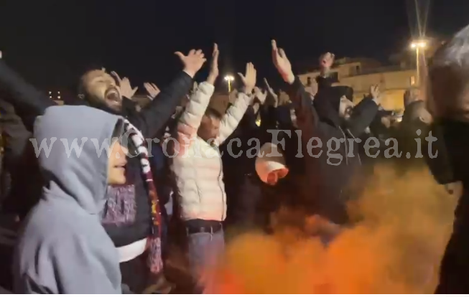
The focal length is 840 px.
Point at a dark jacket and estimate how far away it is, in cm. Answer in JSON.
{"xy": [317, 167], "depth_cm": 468.9}
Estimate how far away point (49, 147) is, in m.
4.701
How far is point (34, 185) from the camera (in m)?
4.705
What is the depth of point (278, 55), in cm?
473.6
